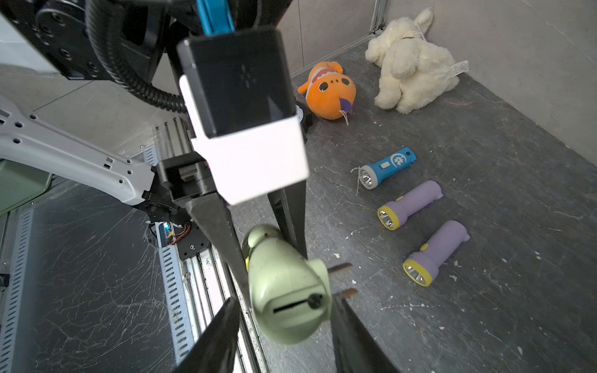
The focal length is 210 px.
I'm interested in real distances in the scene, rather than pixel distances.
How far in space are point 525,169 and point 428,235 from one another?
23.6cm

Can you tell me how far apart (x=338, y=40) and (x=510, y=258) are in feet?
2.288

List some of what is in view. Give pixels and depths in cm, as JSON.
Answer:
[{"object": "white plush", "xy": [411, 61], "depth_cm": 43.4}, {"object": "orange plush", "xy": [330, 90], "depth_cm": 46.9}]

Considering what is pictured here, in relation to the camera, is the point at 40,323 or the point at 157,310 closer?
the point at 157,310

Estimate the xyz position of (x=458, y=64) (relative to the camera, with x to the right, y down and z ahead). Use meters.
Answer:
(0.352, -0.234, 0.428)

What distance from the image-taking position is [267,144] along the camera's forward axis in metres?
0.070

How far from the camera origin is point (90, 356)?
40.7cm

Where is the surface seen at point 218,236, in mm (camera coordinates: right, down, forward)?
(-46, 30, 137)

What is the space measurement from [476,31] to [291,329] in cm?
70.3

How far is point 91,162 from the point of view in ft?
0.990

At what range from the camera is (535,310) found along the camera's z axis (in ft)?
1.072

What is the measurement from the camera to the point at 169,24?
0.431 feet

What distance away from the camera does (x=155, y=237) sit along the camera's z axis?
1.593 feet

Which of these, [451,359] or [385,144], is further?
[385,144]

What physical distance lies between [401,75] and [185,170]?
0.485 meters

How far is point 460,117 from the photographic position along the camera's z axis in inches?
19.07

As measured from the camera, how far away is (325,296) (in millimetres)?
102

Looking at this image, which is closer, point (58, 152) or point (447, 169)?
point (58, 152)
